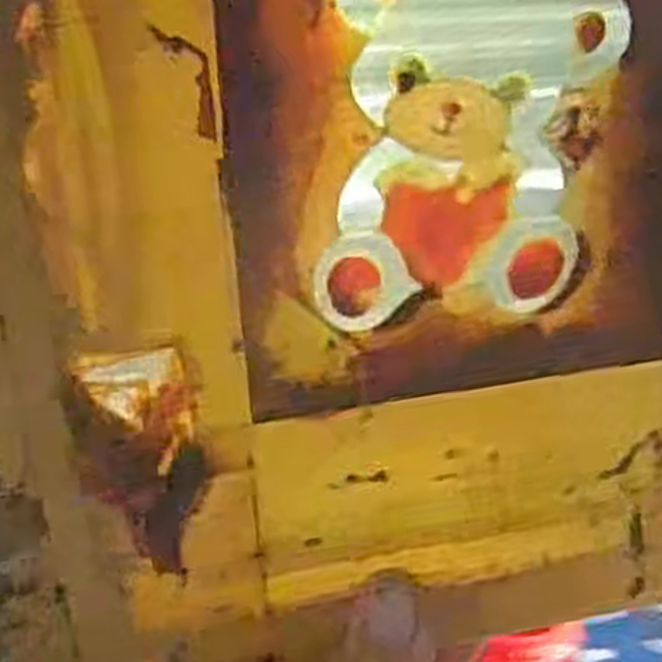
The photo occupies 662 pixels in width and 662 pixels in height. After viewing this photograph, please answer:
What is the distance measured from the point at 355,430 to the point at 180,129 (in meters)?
0.088

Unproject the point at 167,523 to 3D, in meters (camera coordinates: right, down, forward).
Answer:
(-0.039, 0.045, 0.267)

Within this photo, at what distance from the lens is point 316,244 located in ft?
0.764

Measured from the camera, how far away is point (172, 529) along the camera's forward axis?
0.268m

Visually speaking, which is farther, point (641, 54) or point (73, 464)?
point (73, 464)

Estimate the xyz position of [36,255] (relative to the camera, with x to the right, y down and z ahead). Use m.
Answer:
(-0.059, -0.015, 0.219)

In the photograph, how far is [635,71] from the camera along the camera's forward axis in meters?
0.226

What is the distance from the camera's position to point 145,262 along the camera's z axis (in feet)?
0.742

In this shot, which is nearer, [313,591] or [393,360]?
[393,360]

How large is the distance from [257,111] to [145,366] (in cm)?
6.3

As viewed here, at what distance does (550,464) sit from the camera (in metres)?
0.284

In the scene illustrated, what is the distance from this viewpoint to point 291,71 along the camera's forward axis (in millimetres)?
210

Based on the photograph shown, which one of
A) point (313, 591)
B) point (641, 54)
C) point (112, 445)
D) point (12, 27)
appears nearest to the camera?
point (12, 27)

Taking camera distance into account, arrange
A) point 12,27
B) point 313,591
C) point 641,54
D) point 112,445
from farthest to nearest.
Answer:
point 313,591 → point 112,445 → point 641,54 → point 12,27

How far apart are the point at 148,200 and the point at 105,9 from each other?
0.040 metres

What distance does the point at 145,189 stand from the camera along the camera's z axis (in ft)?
0.711

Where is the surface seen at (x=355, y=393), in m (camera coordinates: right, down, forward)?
(0.005, 0.014, 0.256)

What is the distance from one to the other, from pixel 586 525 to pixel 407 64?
0.469 feet

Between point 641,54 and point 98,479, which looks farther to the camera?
point 98,479

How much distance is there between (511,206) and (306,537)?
9.9 centimetres

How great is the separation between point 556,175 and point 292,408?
0.079m

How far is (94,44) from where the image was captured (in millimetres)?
198

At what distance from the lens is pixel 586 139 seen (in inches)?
9.13
